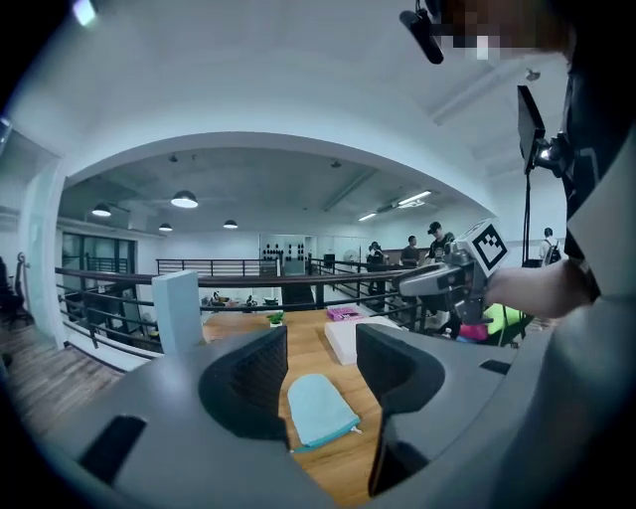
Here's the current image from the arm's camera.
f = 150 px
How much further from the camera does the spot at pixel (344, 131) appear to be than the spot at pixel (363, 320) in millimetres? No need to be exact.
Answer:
It's 443 millimetres farther away.
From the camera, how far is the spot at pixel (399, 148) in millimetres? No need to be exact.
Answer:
About 1367 millimetres from the camera.
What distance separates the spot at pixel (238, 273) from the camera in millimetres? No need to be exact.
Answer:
It's about 5861 millimetres away.
